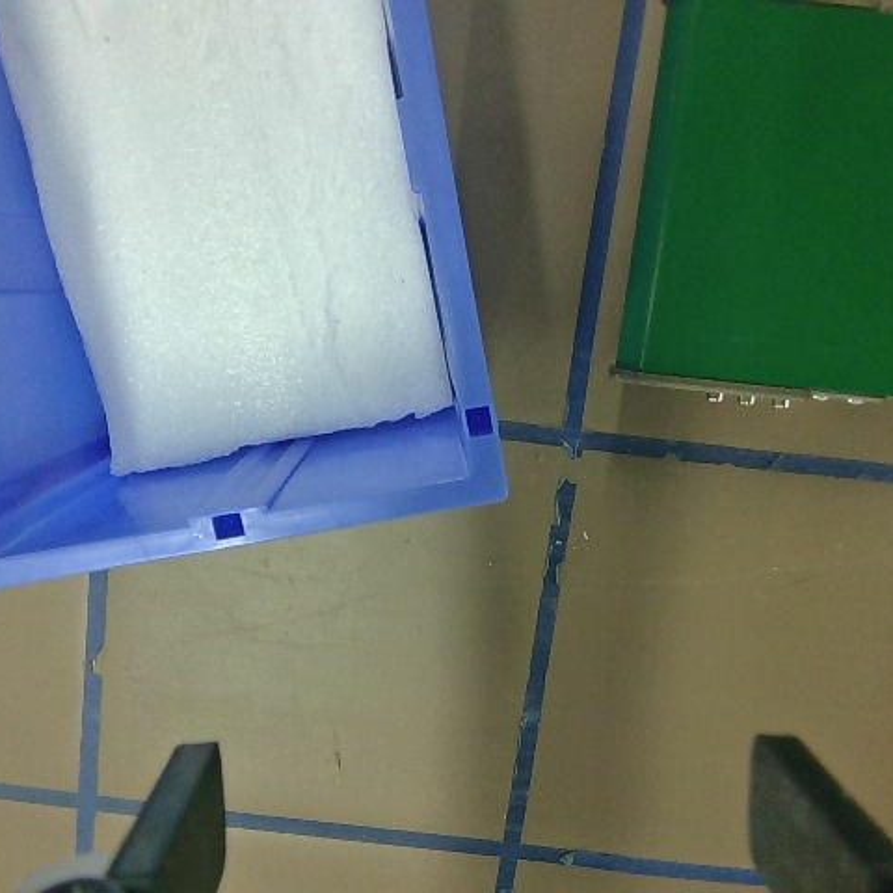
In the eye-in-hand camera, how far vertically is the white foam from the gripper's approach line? Shift 6.7 in up to line up.
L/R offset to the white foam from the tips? It comes to 4.1 in left.
